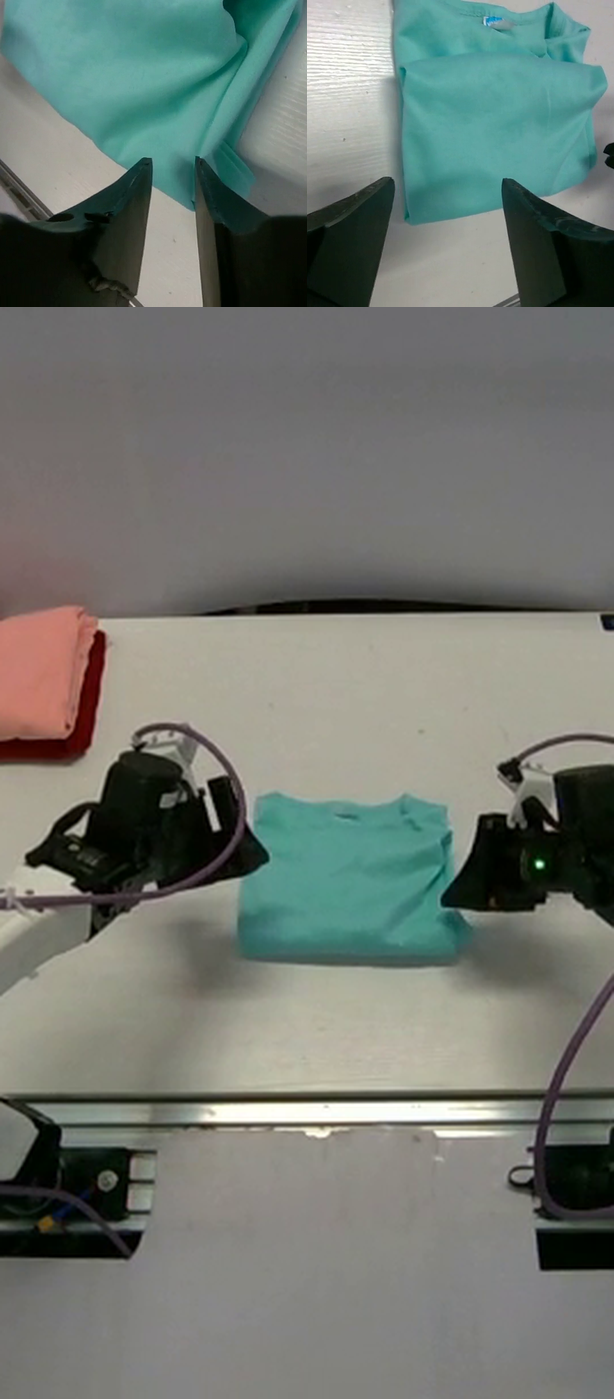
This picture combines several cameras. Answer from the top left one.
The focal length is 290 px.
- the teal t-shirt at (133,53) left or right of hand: left
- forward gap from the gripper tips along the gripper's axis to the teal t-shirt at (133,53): 6.7 centimetres
